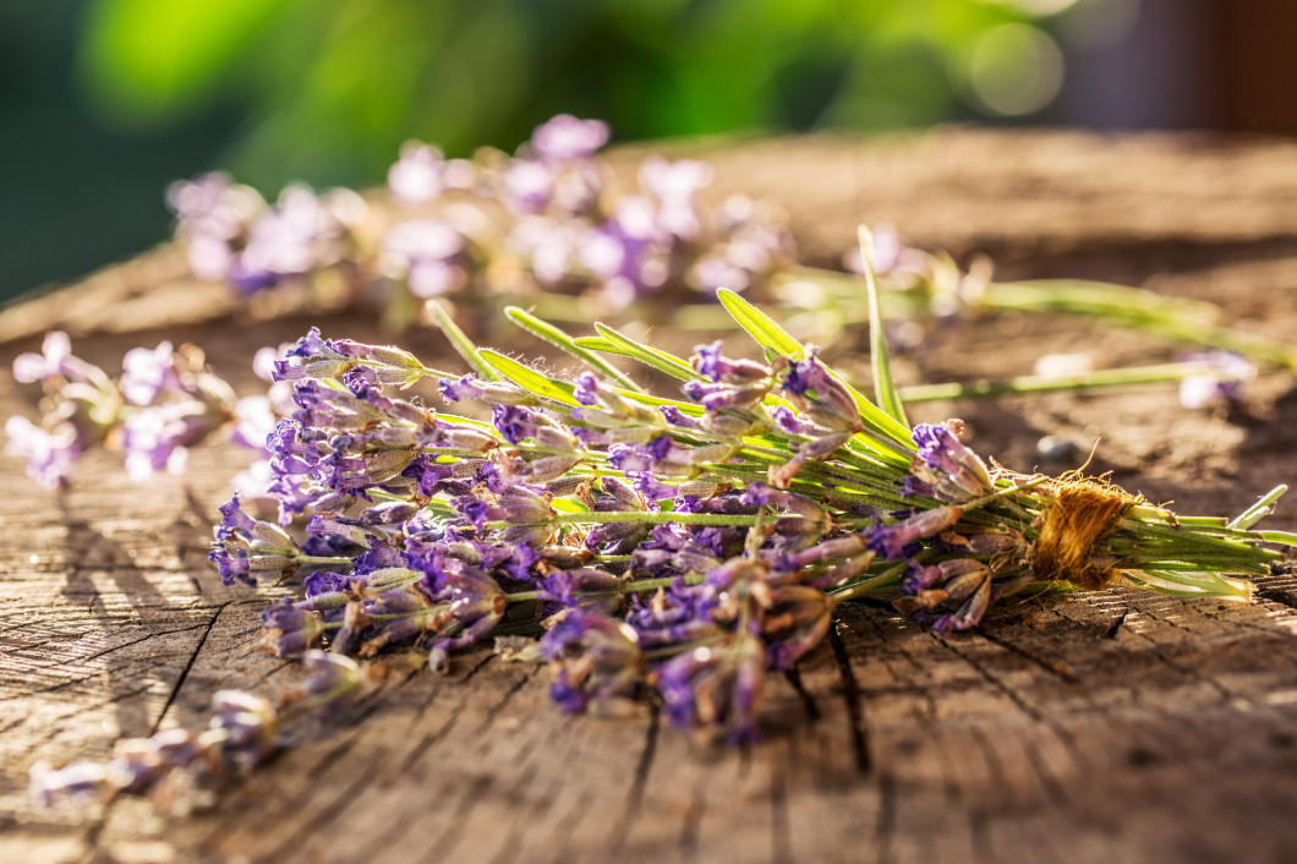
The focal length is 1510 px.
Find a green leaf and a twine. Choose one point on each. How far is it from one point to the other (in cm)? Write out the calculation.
Green leaf: pixel (880, 338), depth ≈ 22.0 cm
Twine: pixel (1079, 532), depth ≈ 20.2 cm
Offset across the image ≈ 3.6 cm
Depth offset = 22.0 - 20.2 = 1.8 cm
Distance = √(offset across the image² + depth offset²) = √(3.6² + 1.8²) = 4.0 cm
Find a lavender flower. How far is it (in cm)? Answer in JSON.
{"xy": [592, 662], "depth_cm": 18.3}
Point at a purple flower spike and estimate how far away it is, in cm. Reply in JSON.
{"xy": [716, 689], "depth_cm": 17.4}
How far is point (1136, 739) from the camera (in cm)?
17.3
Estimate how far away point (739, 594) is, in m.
0.181
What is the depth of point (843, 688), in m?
0.191
